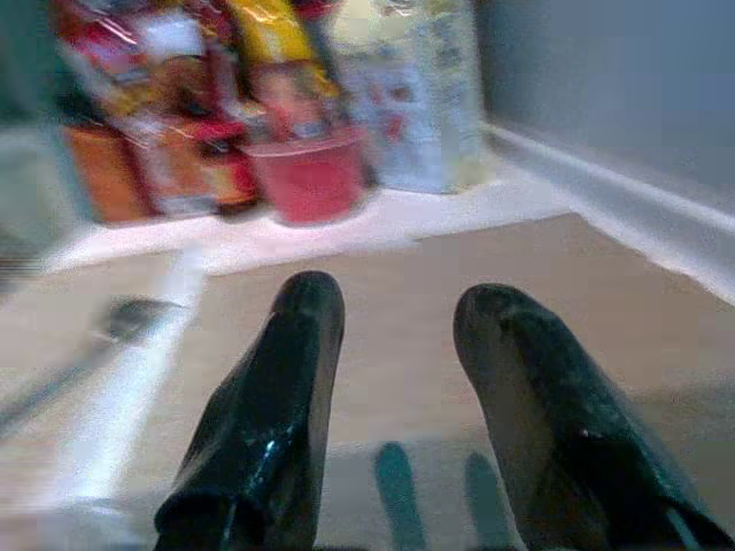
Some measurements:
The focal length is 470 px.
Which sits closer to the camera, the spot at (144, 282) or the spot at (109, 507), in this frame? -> the spot at (109, 507)
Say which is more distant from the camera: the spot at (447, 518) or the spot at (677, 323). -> the spot at (677, 323)
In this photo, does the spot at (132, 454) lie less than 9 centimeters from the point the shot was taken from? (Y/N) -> N
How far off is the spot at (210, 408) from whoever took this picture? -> 6.5 centimeters
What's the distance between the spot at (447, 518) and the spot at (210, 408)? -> 15.4 centimeters
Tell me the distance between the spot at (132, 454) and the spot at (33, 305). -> 24.9 centimeters
